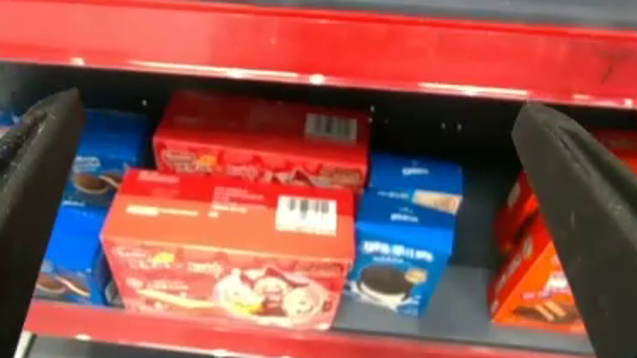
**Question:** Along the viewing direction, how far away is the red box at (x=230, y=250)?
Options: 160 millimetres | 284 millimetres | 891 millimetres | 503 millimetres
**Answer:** 503 millimetres

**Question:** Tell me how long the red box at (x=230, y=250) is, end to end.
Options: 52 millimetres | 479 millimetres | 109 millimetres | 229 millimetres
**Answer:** 229 millimetres

